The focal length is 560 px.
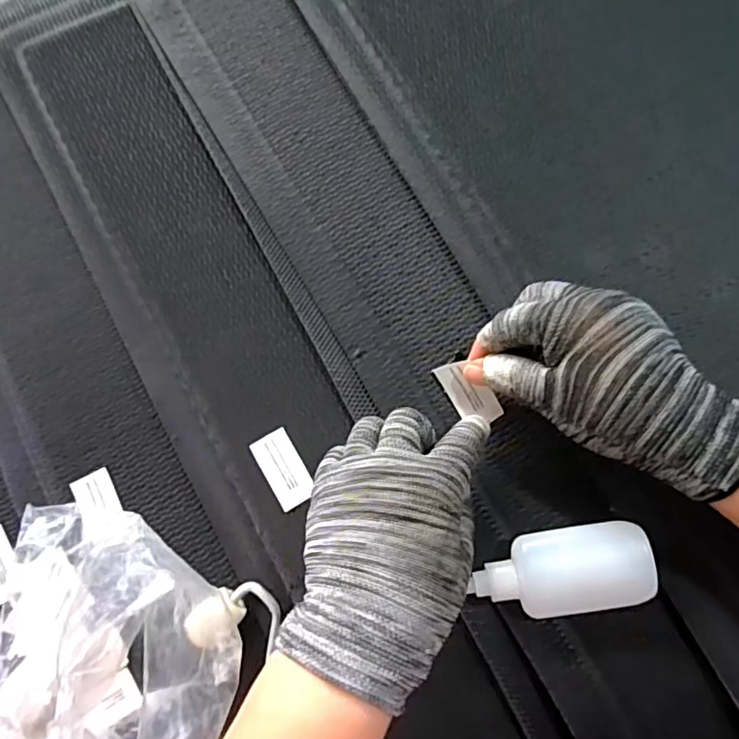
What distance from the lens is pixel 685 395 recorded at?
0.884 feet

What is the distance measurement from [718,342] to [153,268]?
0.381 m

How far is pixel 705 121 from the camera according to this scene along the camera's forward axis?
385mm

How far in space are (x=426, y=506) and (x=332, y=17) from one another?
35.3 centimetres

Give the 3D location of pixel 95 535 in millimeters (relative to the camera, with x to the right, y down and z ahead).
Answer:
(-182, 110, 374)

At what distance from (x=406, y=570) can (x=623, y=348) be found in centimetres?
14.8

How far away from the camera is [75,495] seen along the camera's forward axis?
381mm

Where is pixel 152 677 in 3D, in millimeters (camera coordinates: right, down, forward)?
(-124, 176, 322)

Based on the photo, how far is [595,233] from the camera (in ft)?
1.214

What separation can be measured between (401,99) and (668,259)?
0.688ft

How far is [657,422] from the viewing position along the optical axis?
26.7cm

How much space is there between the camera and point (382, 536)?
261mm

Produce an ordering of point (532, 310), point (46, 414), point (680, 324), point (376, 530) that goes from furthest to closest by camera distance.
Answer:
point (46, 414) > point (680, 324) > point (532, 310) > point (376, 530)

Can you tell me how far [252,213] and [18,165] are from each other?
0.186 m

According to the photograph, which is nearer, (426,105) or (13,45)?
(426,105)

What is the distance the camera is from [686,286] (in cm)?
36.3

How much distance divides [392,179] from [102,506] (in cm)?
30.2

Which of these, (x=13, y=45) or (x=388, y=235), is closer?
(x=388, y=235)

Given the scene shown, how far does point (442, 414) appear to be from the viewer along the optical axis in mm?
366

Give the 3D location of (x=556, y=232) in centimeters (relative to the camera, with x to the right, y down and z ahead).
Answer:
(12.3, -9.0, 37.1)

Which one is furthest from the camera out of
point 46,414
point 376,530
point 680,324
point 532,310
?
point 46,414

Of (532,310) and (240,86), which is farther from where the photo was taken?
(240,86)

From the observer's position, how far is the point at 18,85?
42.8 centimetres
